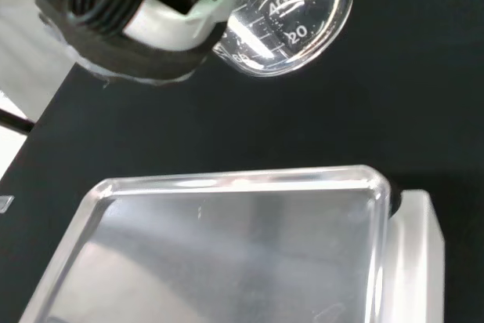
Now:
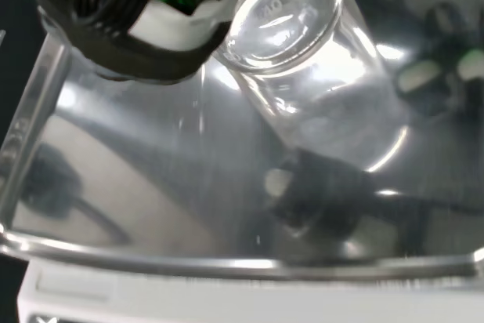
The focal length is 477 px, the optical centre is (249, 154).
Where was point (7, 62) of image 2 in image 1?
[11, 230]
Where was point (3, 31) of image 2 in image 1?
[13, 198]
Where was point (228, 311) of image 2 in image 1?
out of view
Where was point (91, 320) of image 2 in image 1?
out of view
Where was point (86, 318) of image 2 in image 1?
out of view
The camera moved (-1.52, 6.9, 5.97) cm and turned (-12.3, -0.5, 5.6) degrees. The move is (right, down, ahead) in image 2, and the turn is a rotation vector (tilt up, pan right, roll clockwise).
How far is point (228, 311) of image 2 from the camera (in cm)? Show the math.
Same point in image 1: out of view, so can't triangulate
Depth: about 14.2 cm
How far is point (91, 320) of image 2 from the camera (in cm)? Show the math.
Same point in image 1: out of view, so can't triangulate
Depth: about 16.8 cm
